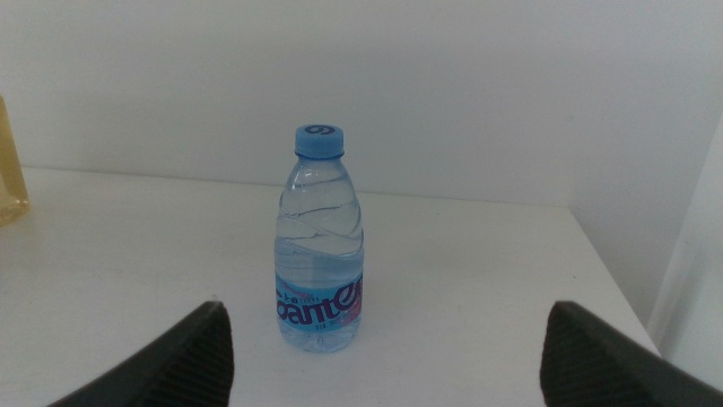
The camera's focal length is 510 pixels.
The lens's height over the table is 26 centimeters.
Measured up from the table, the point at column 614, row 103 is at 14 centimeters.
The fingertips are 18 centimeters off the table.
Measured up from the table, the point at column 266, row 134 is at 7 centimeters.
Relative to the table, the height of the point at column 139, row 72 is 13 centimeters.
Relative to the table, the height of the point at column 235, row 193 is 0 centimeters.
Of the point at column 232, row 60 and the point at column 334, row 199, the point at column 334, row 199 is lower.
